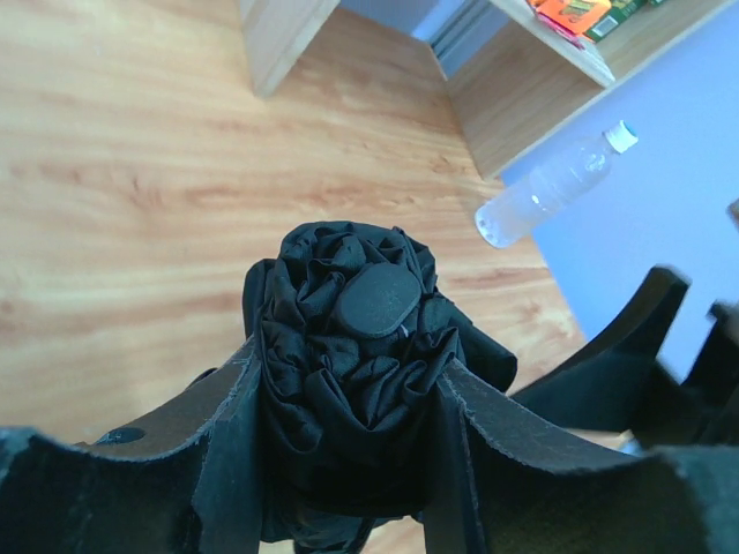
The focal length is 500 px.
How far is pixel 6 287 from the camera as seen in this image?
27.7 centimetres

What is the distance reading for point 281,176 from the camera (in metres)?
0.474

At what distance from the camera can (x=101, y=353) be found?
0.965 ft

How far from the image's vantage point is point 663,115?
0.691 metres

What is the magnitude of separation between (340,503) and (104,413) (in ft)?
0.751

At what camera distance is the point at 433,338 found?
12.2 centimetres

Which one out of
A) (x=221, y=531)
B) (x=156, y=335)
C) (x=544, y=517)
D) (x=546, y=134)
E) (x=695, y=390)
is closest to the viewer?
(x=544, y=517)

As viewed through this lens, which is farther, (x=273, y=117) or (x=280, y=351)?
(x=273, y=117)

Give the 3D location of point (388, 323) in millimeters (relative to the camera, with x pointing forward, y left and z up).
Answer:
(115, -4, -11)

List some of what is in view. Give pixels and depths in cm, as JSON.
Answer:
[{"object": "plastic bottle", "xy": [551, 185], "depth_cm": 60.8}, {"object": "umbrella", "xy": [355, 345], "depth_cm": 11.3}]

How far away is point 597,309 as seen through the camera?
0.773 meters

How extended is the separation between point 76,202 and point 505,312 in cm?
47.8

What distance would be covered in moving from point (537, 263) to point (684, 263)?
189mm

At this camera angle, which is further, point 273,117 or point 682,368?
point 682,368

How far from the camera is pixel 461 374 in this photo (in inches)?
4.30

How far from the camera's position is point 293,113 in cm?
53.5

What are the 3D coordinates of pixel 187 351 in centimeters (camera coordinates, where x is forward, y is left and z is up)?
(33.2, 12.3, -5.0)

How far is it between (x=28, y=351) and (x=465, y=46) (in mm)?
796
